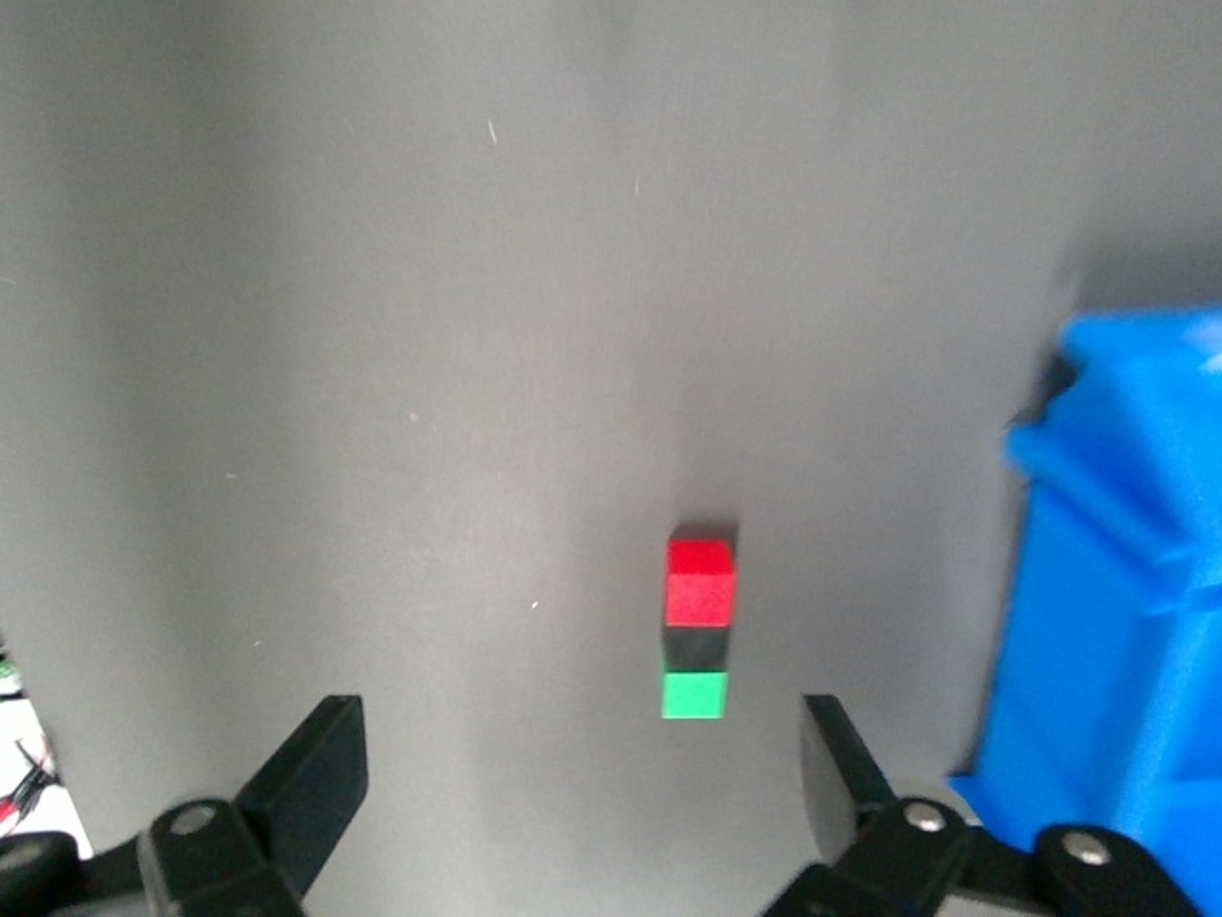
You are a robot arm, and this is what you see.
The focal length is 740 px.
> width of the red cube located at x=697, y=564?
About 3.6 cm
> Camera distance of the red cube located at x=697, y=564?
About 40.2 cm
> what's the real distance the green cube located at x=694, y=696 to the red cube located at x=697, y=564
About 9.0 cm
